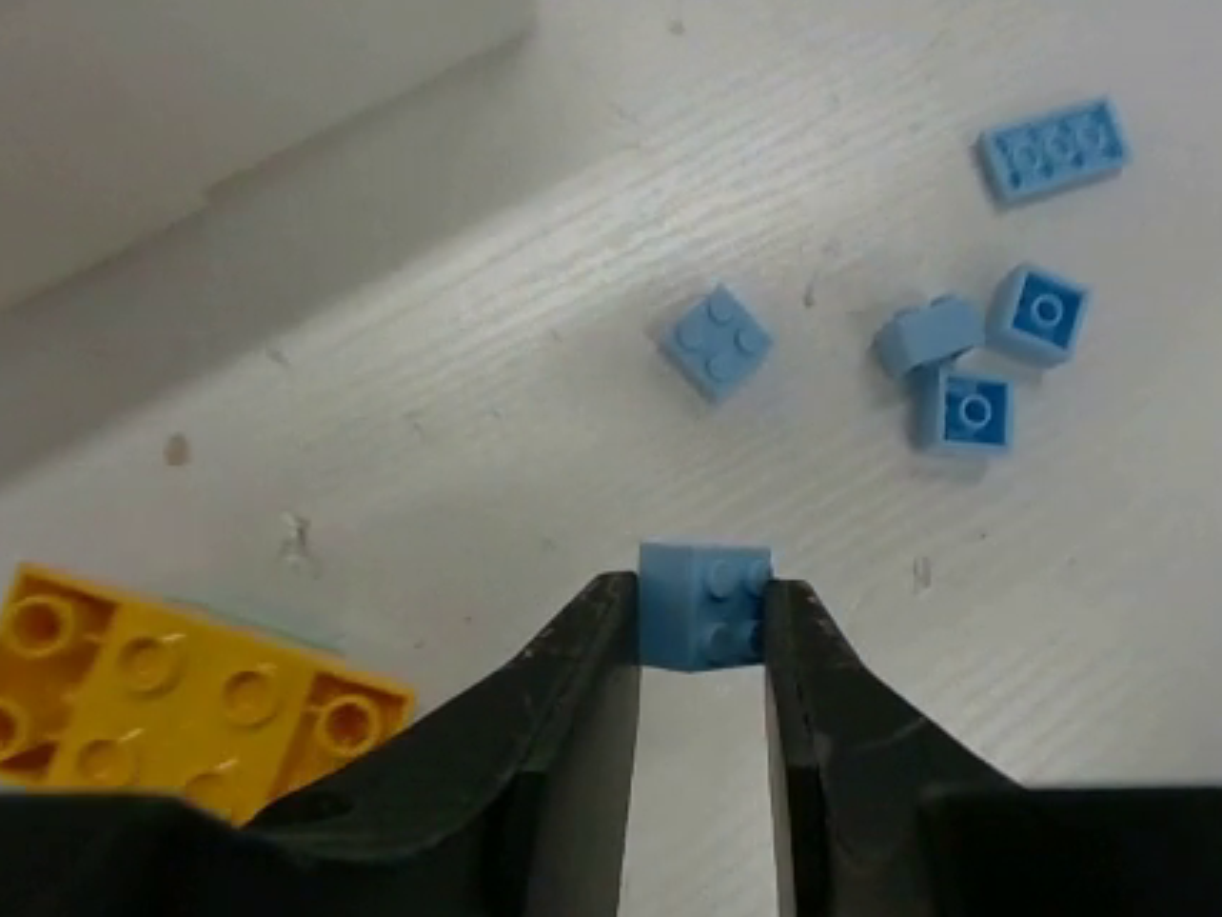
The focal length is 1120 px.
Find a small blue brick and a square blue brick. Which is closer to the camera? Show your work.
Small blue brick: at (1032, 158), depth ≈ 24.1 cm
Square blue brick: at (715, 344), depth ≈ 21.8 cm
Comparison: 21.8 < 24.1
Answer: square blue brick
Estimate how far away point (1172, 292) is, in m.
0.25
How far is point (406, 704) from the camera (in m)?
0.18
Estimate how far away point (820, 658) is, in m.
0.11
